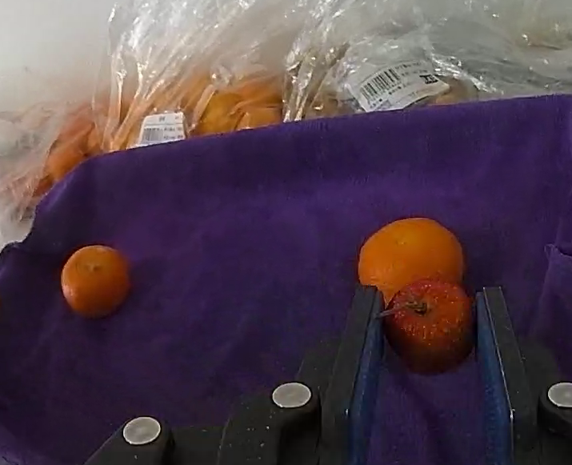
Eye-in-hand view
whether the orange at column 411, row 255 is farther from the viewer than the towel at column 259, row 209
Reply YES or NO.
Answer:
NO
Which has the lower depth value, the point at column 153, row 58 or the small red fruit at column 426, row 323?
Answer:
Pretty sure it's the small red fruit at column 426, row 323.
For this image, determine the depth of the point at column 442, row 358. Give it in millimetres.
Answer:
Depth: 106 mm.
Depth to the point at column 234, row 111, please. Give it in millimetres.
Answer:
Estimated at 333 mm.
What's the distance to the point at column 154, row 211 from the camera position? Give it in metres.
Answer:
The camera is 0.315 m from the point at column 154, row 211.
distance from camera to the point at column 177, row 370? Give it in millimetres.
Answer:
About 216 mm from the camera.
